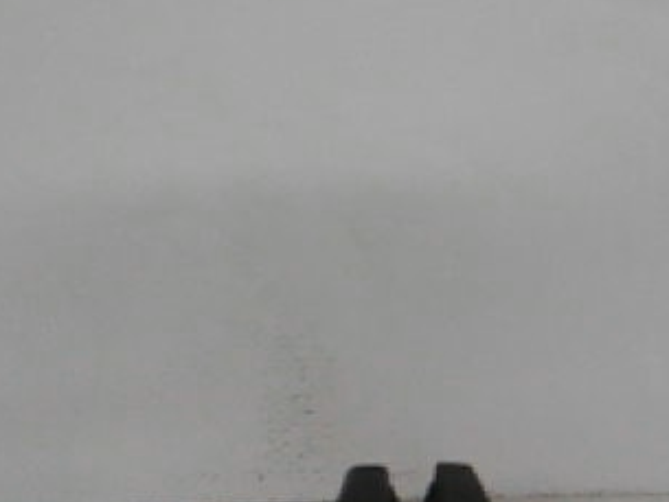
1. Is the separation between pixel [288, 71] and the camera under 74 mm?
no
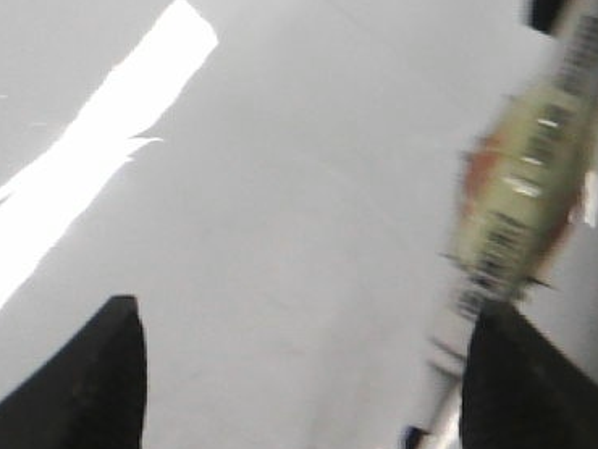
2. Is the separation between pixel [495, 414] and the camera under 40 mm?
no
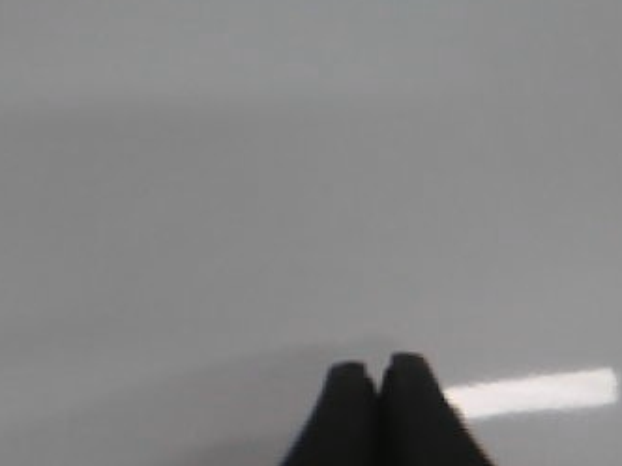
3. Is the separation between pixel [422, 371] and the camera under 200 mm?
yes
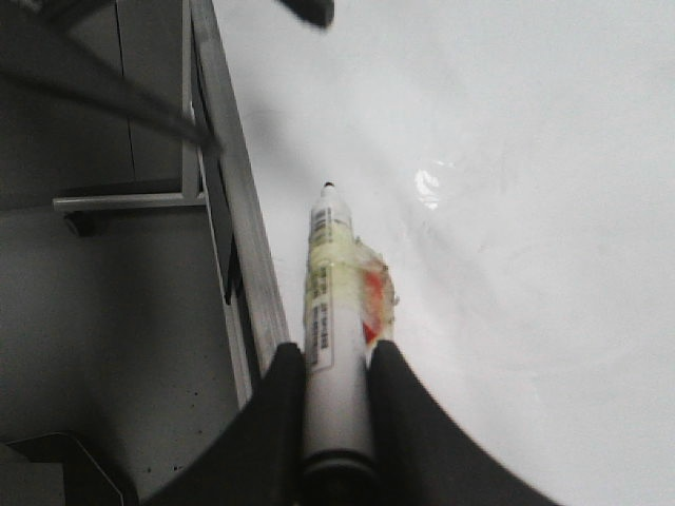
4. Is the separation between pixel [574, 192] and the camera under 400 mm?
yes
